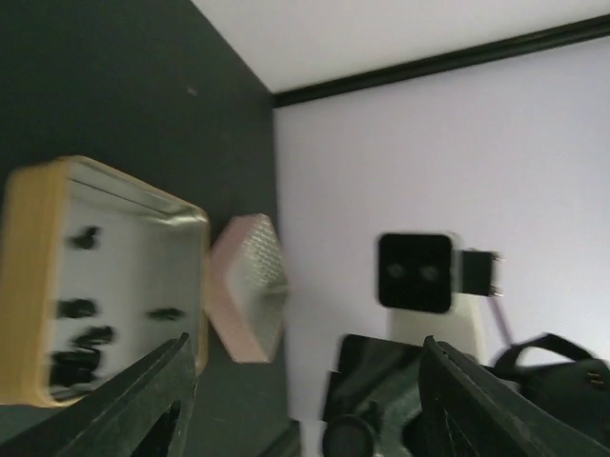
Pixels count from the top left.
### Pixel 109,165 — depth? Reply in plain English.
I'd say 379 millimetres.

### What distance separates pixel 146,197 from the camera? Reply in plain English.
It's roughly 381 millimetres from the lens.

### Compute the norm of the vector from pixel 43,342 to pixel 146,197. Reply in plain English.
It's about 174 millimetres.

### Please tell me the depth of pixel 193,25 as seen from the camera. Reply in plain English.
559 millimetres.

